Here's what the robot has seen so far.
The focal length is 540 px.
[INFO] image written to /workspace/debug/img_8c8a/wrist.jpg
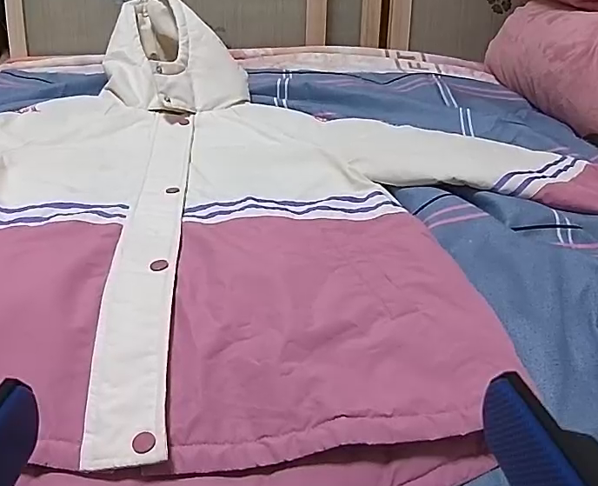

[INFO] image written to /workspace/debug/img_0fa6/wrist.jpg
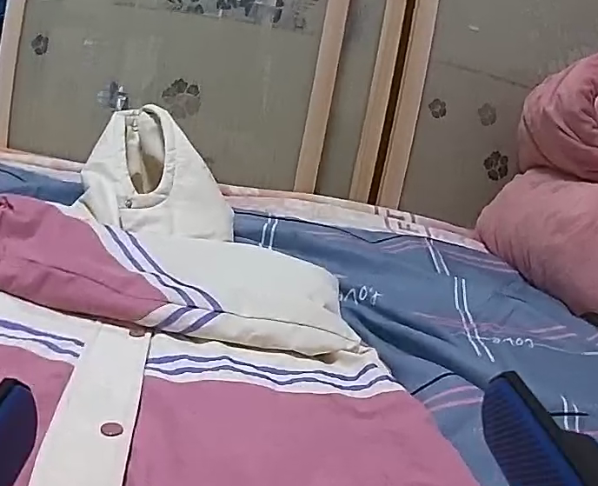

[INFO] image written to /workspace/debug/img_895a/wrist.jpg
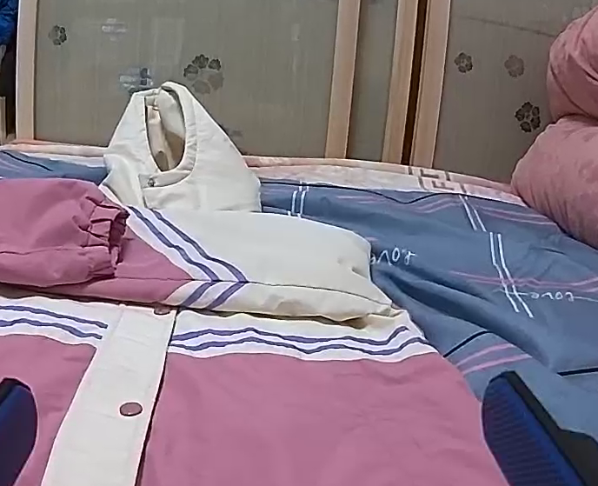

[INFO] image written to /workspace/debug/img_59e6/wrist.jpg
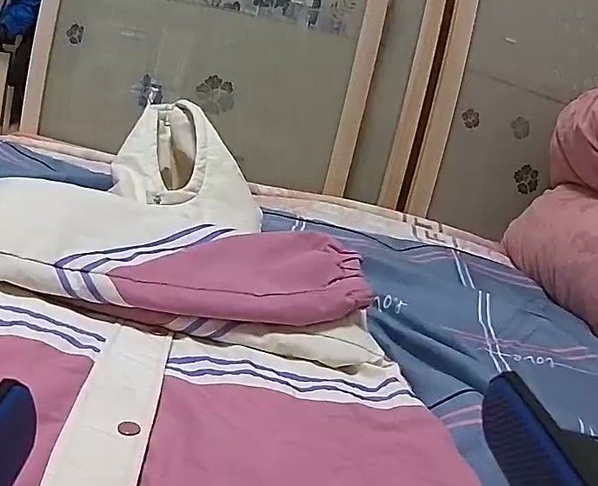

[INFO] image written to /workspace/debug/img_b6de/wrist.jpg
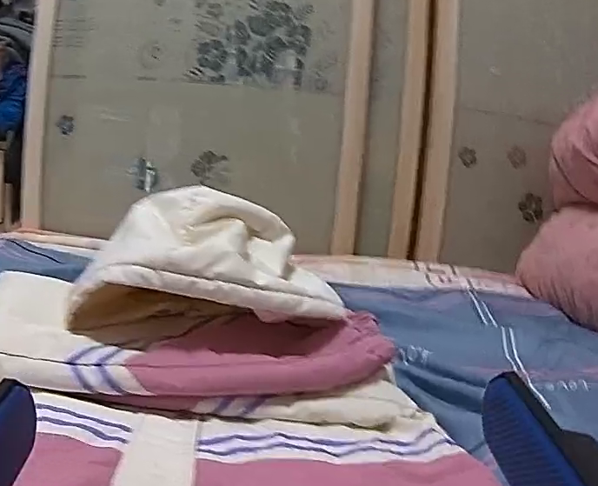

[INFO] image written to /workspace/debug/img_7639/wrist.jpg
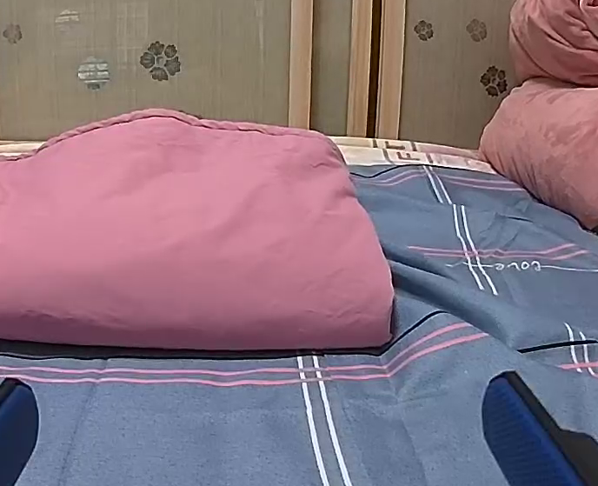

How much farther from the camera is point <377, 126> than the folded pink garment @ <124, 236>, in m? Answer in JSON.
{"answer_m": 0.880}
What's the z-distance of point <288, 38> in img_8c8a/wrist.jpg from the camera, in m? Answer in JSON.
{"answer_m": 1.320}
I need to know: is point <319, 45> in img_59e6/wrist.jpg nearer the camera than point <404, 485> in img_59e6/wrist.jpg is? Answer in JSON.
{"answer": false}
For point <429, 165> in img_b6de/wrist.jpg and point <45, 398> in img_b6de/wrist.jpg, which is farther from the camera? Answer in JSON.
{"answer": "point <429, 165> in img_b6de/wrist.jpg"}
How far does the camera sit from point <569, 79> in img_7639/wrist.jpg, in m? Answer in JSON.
{"answer_m": 0.880}
